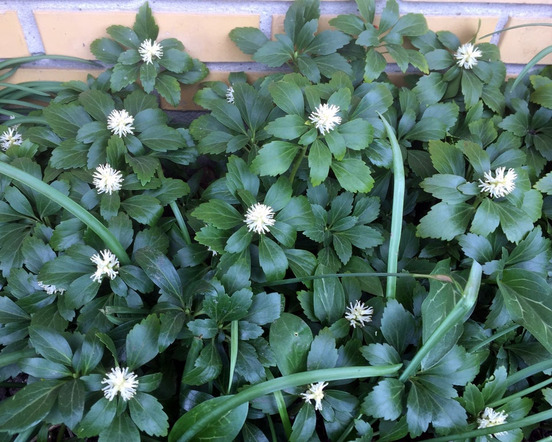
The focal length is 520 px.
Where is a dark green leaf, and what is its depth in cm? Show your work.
Location: (290, 343)
Edge pixels: (287, 313), (292, 372)
Size in pixels = √((292 - 287)² + (372 - 313)²) = 59 px
Physical size ≈ 4.2 cm
Distance from the camera = focal length · physical size / size in pixels = 520 · 4.2 / 59 = 37.0 cm
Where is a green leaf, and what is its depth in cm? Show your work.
Location: (439, 313)
Edge pixels: (436, 361), (443, 260)
Size in pixels = √((443 - 436)² + (361 - 260)²) = 101 px
Physical size ≈ 7.1 cm
Distance from the camera = focal length · physical size / size in pixels = 520 · 7.1 / 101 = 36.6 cm
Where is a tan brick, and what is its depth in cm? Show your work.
Location: (434, 23)
Edge pixels: (272, 25), (494, 27)
Size in pixels = √((494 - 272)² + (27 - 25)²) = 222 px
Physical size ≈ 20.7 cm
Distance from the camera = focal length · physical size / size in pixels = 520 · 20.7 / 222 = 48.5 cm
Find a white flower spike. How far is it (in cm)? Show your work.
Location: (499, 182)
Edge pixels: (479, 186), (517, 176)
Size in pixels = √((517 - 479)² + (186 - 176)²) = 39 px
Physical size ≈ 3.1 cm
Distance from the camera = focal length · physical size / size in pixels = 520 · 3.1 / 39 = 41.3 cm
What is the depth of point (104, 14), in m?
0.452
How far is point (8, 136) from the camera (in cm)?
45.7
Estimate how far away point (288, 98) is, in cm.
39.6
